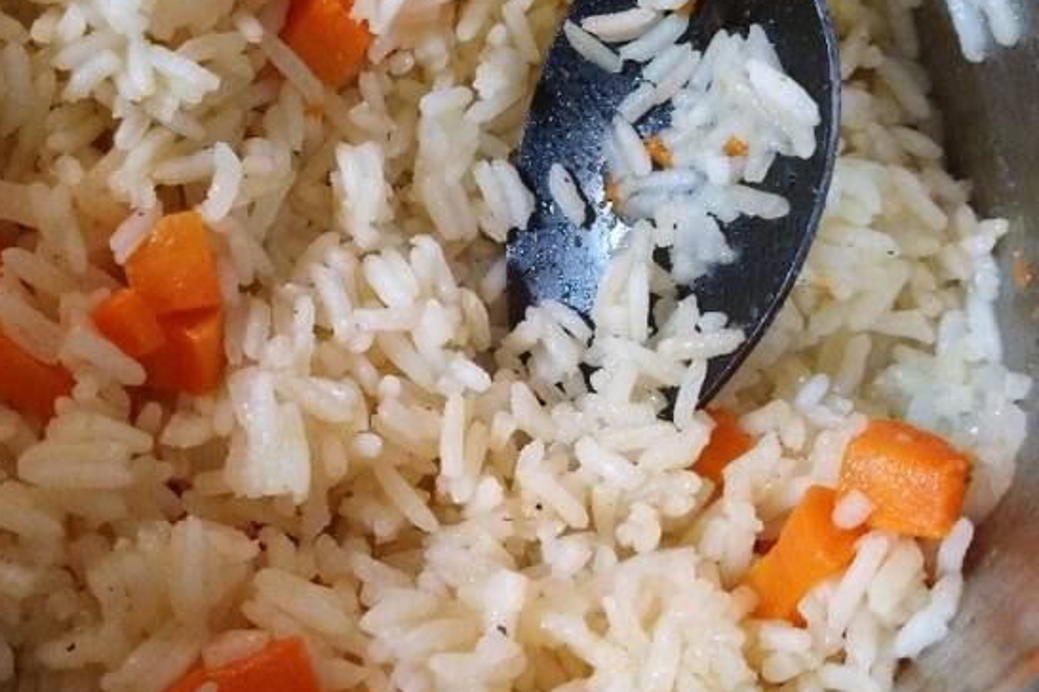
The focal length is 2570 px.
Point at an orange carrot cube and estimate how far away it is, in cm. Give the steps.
Position in the image: (906, 478)
Endpoints: (853, 438), (958, 518)
Size in the image = sqrt((958 - 853)^2 + (518 - 438)^2) = 132 px
True size: about 1.7 cm
Distance from the camera = focal length * true size / size in the image = 2570 * 1.7 / 132 = 33.1 cm
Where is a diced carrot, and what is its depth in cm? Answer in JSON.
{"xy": [255, 691], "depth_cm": 31.9}
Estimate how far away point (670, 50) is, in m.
0.357
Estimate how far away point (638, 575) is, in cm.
32.9
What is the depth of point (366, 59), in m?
0.369
